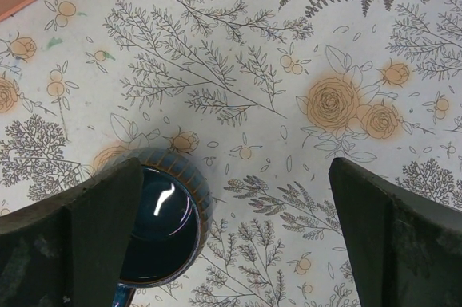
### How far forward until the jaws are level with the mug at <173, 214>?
1.2 inches.

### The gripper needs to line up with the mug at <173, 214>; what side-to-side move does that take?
1.8 inches to the left.

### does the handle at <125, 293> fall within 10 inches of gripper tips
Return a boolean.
True

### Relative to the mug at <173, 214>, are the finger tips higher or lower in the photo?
Higher.

